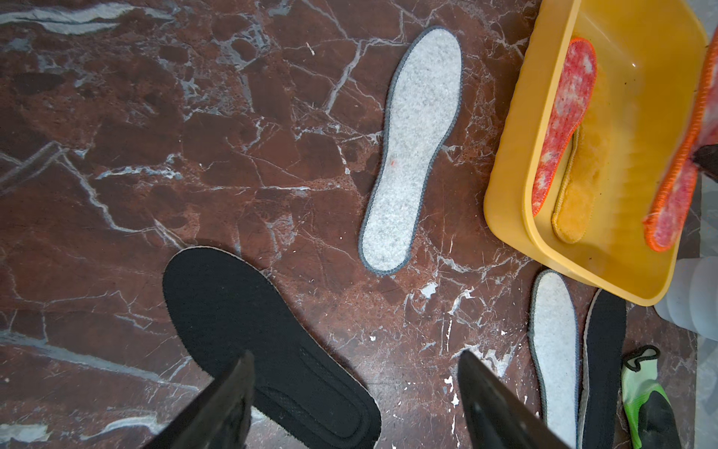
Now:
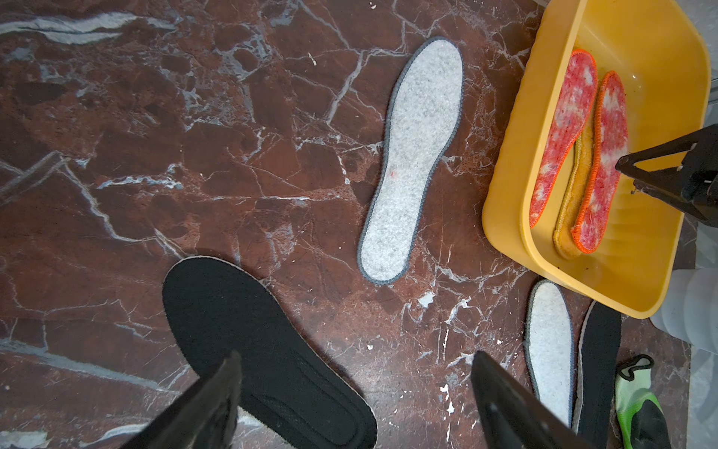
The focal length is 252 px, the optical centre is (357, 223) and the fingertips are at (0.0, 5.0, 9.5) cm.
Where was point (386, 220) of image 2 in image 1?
[387, 210]
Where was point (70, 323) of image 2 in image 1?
[70, 314]
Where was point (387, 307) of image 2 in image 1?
[389, 298]
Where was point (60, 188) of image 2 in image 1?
[59, 179]
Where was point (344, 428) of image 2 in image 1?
[348, 420]
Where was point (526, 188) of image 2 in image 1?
[527, 176]
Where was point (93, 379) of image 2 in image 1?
[94, 372]
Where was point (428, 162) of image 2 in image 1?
[429, 151]
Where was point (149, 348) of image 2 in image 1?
[150, 340]
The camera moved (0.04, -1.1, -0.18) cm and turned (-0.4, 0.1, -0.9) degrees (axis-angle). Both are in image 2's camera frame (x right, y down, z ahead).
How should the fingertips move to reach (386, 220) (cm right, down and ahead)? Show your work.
Same point in image 1: (387, 210)
Lens distortion: small
Without the rotation = (387, 210) rotated by (0.4, -0.1, 0.9) degrees = (387, 209)
Disparity in y = 209 - 220 = -11 px
Pixels from centre = 209 - 223 = -14 px
Depth = (focal length · move down - pixels from centre · move ahead) / disparity = (252 · (-1.1) - (-14) · (-0.18)) / (-11) = (-277.2 - 2.52) / (-11) = -279.72 / (-11) = 25.4 cm
Right of the camera = (x - centre x) · depth / focal length = (386 - 357) · 25.4 / 252 = 2.9 cm
Down from the camera = (y - centre y) · depth / focal length = (220 - 223) · 25.4 / 252 = -0.3 cm
Offset = (right, down, depth) - fingertips = (2.9, -0.3, 25.4) - (0.0, 5.0, 9.5) = (2.9, -5.3, 15.9) cm
Between the fingers? no
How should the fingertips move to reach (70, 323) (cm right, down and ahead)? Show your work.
Same point in image 1: (70, 314)
Lens distortion: small
Without the rotation = (70, 314) rotated by (0.4, -0.1, 0.9) degrees = (68, 308)
Disparity in y = 308 - 323 = -15 px
Pixels from centre = 308 - 223 = 85 px
Depth = (focal length · move down - pixels from centre · move ahead) / disparity = (252 · (-1.1) - 85 · (-0.18)) / (-15) = (-277.2 - (-15.3)) / (-15) = -261.9 / (-15) = 17.5 cm
Right of the camera ≈ -20.0 cm
Down from the camera ≈ 6.5 cm
Offset = (right, down, depth) - fingertips = (-20.0, 6.5, 17.5) - (0.0, 5.0, 9.5) = (-20.0, 1.5, 8.0) cm
Between the fingers? no
